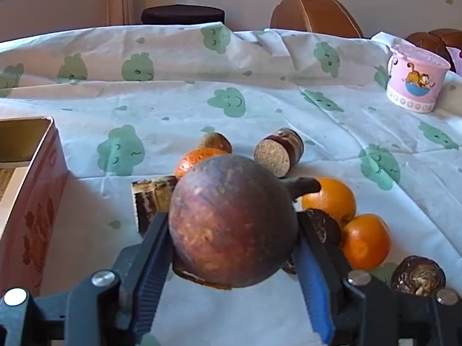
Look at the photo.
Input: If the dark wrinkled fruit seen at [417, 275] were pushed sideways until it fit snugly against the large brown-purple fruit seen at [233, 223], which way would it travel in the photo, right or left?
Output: left
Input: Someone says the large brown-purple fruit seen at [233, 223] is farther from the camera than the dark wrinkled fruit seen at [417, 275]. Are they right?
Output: no
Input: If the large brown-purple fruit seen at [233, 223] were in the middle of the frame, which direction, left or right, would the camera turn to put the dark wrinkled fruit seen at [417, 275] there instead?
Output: right
